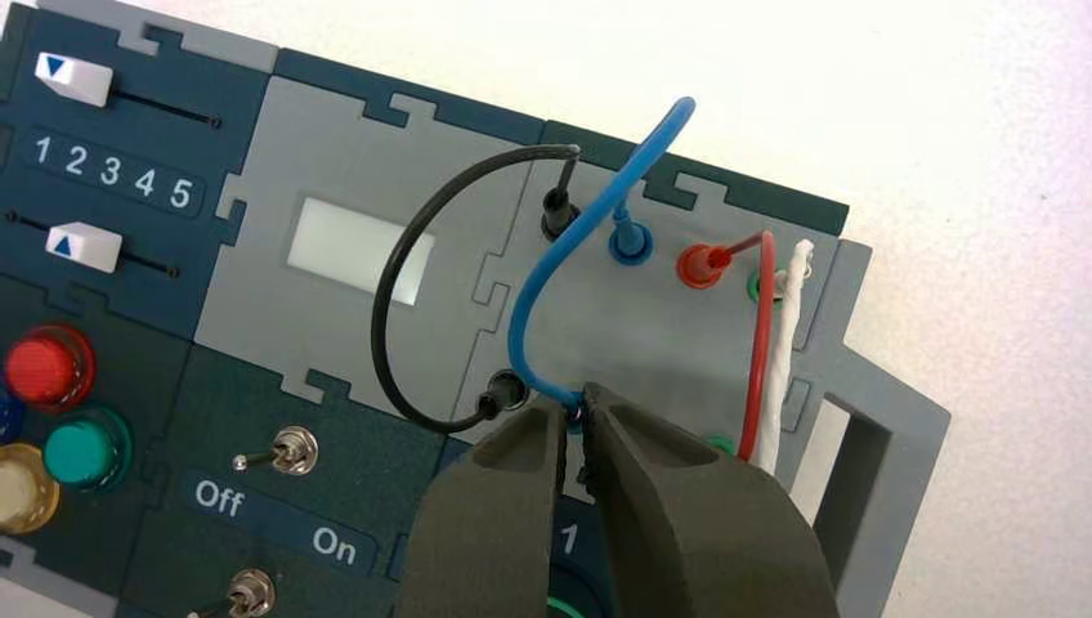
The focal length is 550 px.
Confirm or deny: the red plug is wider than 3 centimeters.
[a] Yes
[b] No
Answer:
[b]
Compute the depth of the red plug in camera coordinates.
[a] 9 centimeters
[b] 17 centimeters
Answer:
[b]
